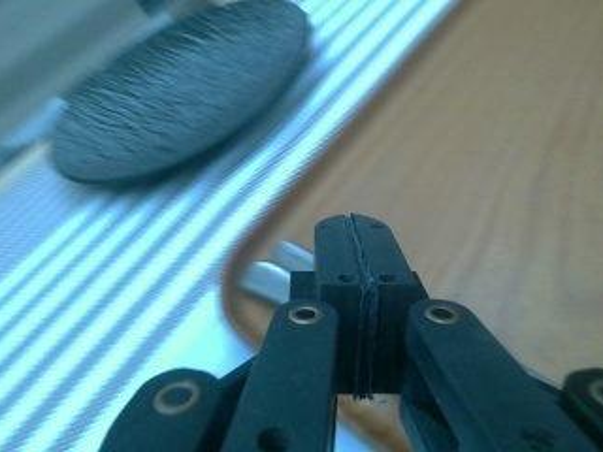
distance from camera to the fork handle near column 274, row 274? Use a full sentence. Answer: From the viewpoint of this photo, the fork handle near column 274, row 274 is 17.5 cm away.
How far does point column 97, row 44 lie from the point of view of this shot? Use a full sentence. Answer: The estimated depth of point column 97, row 44 from the camera is 124.5 cm.
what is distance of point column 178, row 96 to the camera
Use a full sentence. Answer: The camera sees point column 178, row 96 at a depth of 30.2 cm.
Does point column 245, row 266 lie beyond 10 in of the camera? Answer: No.
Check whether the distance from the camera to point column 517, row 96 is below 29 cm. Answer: Yes.
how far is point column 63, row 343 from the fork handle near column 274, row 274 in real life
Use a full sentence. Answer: The fork handle near column 274, row 274 and point column 63, row 343 sit about 11.5 cm from each other.
